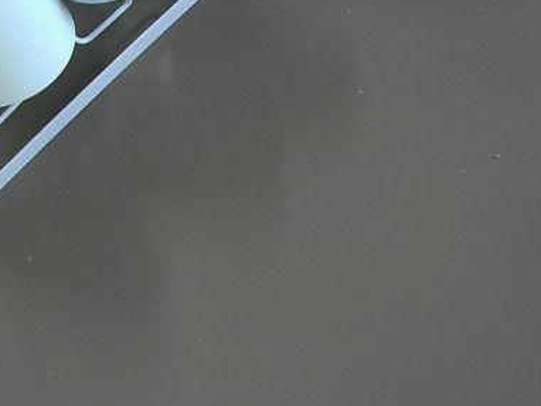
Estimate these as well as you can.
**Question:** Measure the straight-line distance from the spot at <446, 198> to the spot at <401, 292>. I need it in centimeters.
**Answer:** roughly 6.1 cm

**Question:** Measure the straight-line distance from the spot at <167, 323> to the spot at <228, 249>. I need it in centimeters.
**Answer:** roughly 5.5 cm

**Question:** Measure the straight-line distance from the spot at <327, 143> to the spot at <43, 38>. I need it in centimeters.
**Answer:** roughly 16.4 cm

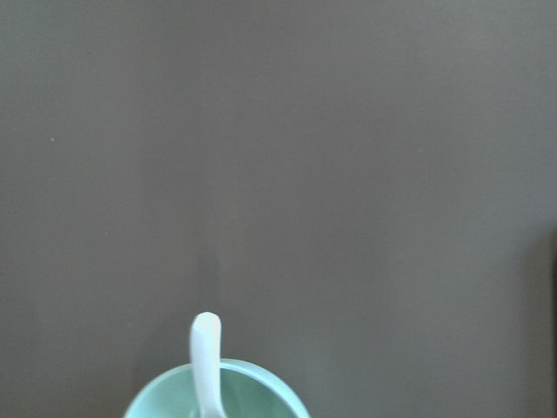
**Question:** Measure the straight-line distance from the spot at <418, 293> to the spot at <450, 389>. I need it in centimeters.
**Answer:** roughly 6.5 cm

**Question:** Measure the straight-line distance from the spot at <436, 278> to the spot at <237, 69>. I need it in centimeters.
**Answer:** roughly 20.7 cm

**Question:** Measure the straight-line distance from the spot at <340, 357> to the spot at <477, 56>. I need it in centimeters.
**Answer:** roughly 22.4 cm

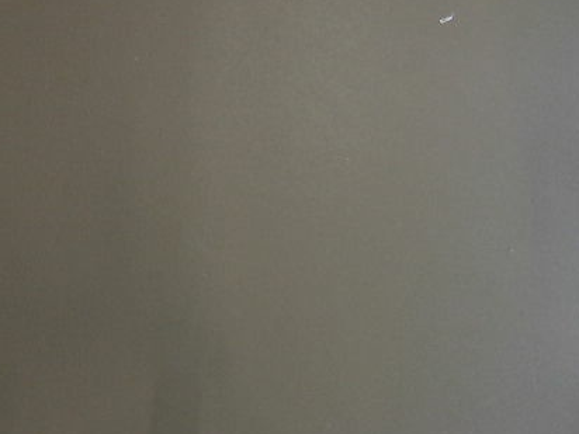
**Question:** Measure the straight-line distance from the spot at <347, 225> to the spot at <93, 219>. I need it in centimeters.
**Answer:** roughly 10.9 cm

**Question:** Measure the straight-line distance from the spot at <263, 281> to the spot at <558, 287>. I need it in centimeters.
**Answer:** roughly 15.2 cm

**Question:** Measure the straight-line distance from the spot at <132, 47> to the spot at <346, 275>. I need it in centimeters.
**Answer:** roughly 13.5 cm

